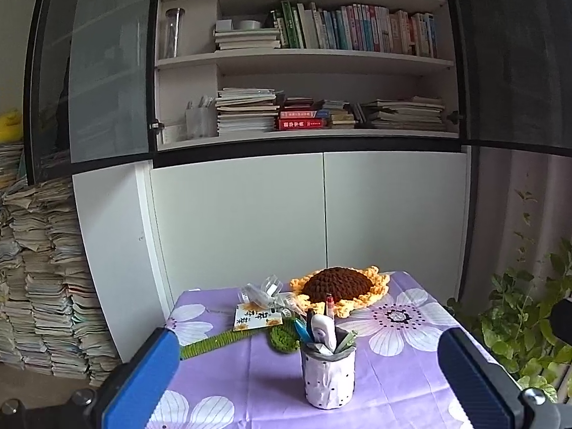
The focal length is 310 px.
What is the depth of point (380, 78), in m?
1.14
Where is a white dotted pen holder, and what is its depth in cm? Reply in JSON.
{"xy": [327, 379], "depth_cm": 36.4}
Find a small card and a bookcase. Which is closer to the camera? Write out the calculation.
Small card: pixel (255, 316), depth ≈ 56.8 cm
Bookcase: pixel (311, 39), depth ≈ 90.8 cm
Compare the depths: 56.8 < 90.8
Answer: small card
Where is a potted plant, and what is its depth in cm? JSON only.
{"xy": [527, 331], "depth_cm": 65.9}
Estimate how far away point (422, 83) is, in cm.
112.3
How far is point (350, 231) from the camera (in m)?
0.98
